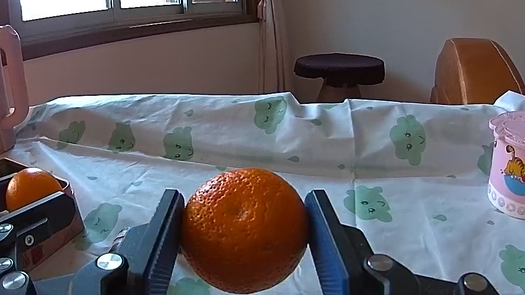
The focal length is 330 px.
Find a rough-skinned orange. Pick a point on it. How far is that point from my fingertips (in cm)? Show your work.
Where the fingertips would meet: pixel (244, 203), depth: about 12.9 cm
Rough-skinned orange: pixel (245, 218), depth: about 10.0 cm
Forward = object depth - fingertip depth = 10.0 - 12.9 = -2.9 cm
Right of the fingertips: about 0.0 cm
Down from the fingertips: about -0.3 cm
Distance = sqrt(forward^2 + right^2 + down^2) = sqrt((-2.9)^2 + 0.0^2 + (-0.3)^2) = 2.9 cm
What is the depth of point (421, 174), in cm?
33.4
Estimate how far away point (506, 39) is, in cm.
174.0
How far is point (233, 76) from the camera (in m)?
2.255
